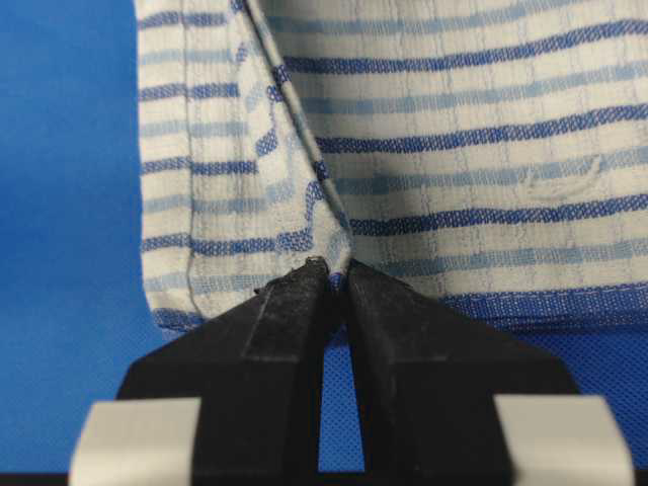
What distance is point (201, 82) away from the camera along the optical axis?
0.208 metres

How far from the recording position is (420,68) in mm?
203

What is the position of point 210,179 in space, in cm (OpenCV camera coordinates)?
(-3.4, -2.2, 20.2)

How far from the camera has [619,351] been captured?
191 millimetres

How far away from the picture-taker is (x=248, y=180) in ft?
0.656

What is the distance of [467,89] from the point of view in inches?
7.88

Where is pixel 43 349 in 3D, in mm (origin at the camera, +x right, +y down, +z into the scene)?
(-92, 32, 219)

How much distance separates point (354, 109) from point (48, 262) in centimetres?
11.6

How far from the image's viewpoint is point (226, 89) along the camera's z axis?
206 millimetres

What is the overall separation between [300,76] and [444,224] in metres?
0.063

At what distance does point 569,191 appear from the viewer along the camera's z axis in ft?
0.616

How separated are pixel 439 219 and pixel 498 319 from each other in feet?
0.110

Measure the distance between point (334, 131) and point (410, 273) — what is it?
0.160 feet

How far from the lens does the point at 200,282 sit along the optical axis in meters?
0.196

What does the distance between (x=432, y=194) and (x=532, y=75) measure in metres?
0.048

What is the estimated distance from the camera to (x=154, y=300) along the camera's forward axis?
0.197 metres

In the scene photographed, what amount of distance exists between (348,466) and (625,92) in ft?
0.448

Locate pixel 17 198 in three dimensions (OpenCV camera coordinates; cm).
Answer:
(-10.6, -1.9, 23.0)
